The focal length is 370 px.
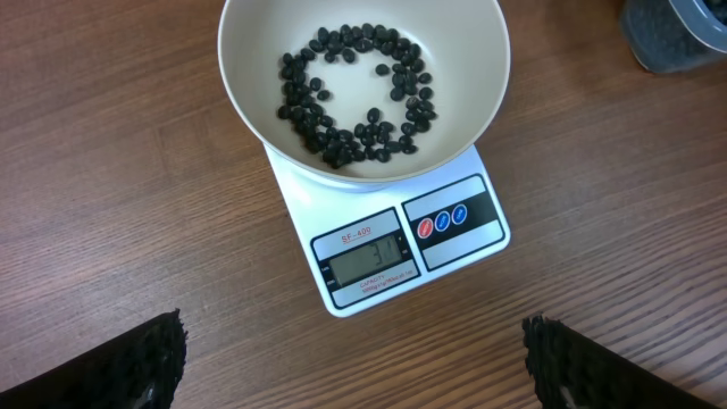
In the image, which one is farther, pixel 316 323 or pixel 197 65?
pixel 197 65

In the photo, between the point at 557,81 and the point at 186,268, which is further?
the point at 557,81

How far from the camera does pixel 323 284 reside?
0.27 metres

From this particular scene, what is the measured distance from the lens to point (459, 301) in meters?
0.29

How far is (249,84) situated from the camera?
0.745 ft

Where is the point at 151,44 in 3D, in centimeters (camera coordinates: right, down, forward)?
(-18.1, -13.7, 31.0)

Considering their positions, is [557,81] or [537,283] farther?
[557,81]

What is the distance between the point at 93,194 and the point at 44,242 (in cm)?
4.8

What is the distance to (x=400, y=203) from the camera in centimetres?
27.6

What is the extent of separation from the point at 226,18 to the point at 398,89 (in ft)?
0.41

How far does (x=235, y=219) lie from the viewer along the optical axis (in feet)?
0.95

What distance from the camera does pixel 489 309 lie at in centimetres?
28.9

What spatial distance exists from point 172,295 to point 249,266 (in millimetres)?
60

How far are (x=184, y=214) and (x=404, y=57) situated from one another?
0.681 feet

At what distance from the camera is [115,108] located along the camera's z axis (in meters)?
0.30

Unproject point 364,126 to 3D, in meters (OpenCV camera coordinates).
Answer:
(0.000, -0.057, 0.266)

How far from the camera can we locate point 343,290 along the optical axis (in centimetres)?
26.7

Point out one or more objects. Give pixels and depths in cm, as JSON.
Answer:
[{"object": "display", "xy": [366, 260], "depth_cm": 27.0}]
